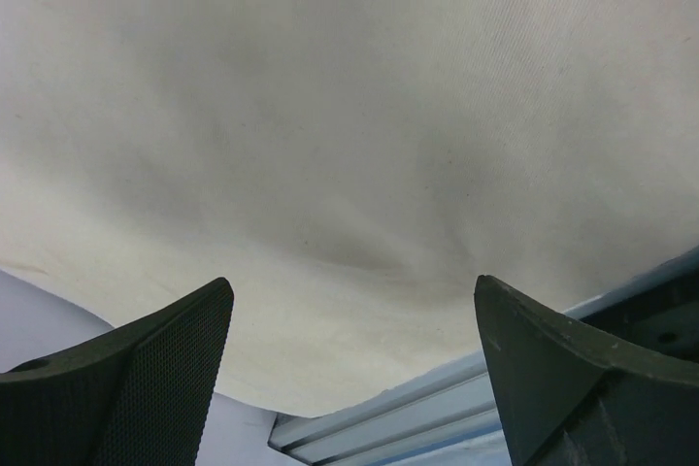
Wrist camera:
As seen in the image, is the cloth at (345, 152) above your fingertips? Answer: yes
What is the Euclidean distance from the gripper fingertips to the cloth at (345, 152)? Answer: 2 inches
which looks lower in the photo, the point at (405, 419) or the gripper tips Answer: the point at (405, 419)
